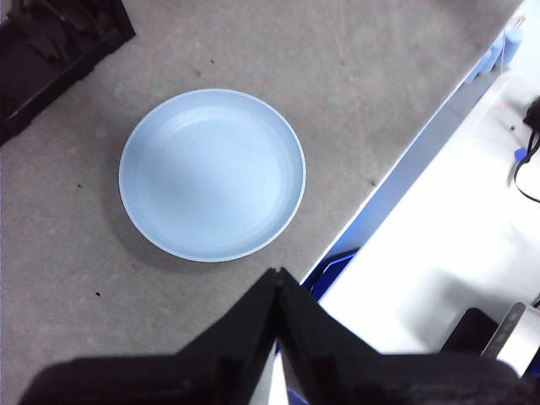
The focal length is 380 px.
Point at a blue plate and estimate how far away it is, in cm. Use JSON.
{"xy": [213, 175], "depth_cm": 42.9}
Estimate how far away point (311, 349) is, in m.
0.08
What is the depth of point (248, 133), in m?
0.45
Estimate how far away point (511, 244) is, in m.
0.43
